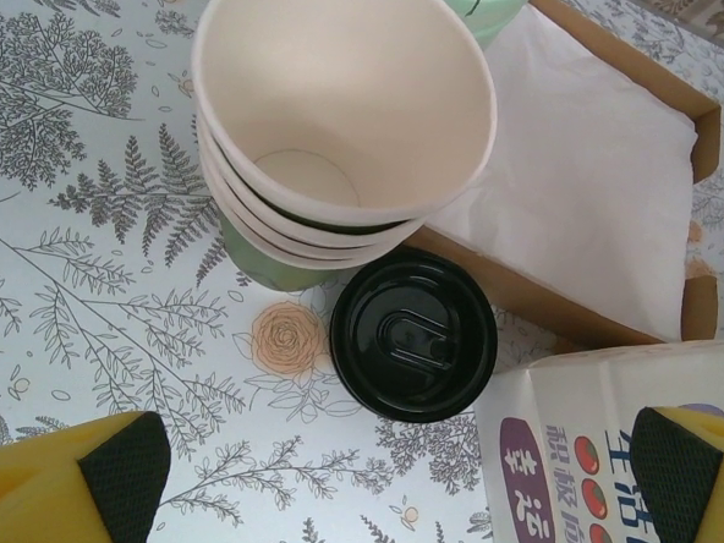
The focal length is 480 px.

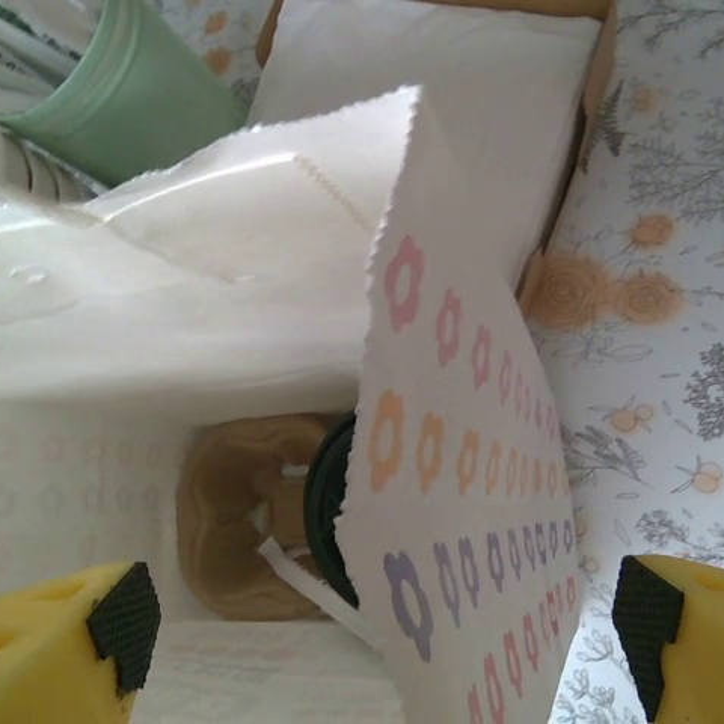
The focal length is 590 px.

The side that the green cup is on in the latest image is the left.
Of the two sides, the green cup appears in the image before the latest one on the right.
